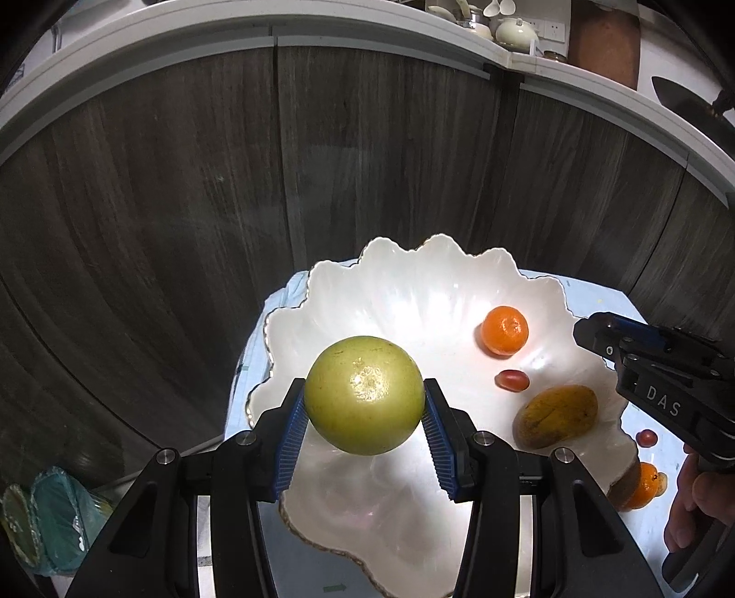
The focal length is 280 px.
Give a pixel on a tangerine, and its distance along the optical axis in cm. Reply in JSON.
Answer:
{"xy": [504, 330], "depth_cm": 22.4}

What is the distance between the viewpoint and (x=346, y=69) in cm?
24.5

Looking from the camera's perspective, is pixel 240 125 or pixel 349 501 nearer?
pixel 349 501

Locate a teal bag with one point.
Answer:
(50, 520)

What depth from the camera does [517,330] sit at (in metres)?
0.223

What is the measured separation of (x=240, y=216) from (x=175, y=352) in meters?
0.228

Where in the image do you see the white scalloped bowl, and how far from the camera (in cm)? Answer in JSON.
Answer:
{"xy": [413, 280], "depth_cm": 25.8}

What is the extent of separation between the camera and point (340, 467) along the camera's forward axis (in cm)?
16.2

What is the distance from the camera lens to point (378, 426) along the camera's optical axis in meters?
0.087

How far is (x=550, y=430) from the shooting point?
16.2cm

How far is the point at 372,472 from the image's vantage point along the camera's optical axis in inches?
6.70

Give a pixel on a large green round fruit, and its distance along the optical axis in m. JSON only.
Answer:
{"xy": [364, 395], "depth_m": 0.089}

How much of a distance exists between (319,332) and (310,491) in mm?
116

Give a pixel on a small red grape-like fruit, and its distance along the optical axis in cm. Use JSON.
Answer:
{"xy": [511, 381], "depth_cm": 21.2}

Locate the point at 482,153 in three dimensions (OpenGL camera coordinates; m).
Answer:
(0.243, 0.328, -0.479)

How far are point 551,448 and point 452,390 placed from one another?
98mm

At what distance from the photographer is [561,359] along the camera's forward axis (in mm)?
218

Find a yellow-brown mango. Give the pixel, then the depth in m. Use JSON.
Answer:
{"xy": [554, 416], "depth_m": 0.165}

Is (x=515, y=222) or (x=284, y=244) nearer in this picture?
(x=284, y=244)

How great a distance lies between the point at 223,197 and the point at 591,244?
59.3 cm

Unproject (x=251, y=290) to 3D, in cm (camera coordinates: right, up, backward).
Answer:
(-16.0, 3.2, -38.1)

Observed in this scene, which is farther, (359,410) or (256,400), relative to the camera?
(256,400)

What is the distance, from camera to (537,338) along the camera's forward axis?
0.240 metres
